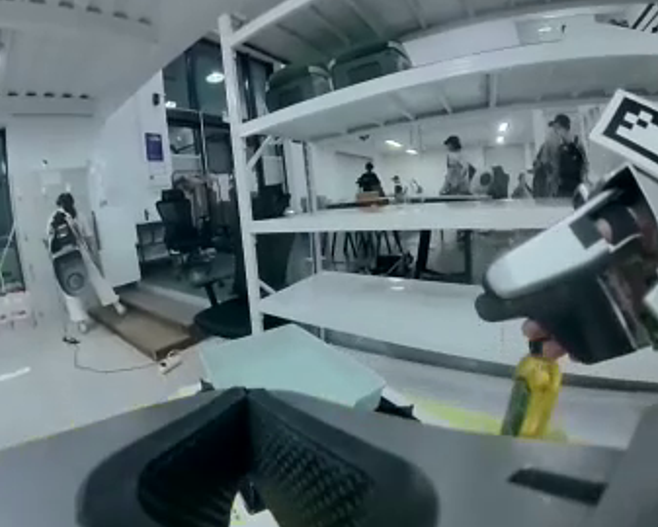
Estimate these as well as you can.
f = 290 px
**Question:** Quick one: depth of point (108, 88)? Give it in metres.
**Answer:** 2.53 m.

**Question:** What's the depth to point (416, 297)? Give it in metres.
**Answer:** 1.34 m.

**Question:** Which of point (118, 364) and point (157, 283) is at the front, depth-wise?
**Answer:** Point (118, 364).

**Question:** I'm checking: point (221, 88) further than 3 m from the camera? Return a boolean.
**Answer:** True

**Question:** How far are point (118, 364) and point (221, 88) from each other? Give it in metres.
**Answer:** 5.58 m.

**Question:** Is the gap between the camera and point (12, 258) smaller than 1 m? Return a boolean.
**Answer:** False

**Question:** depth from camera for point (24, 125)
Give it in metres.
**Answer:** 2.07 m.

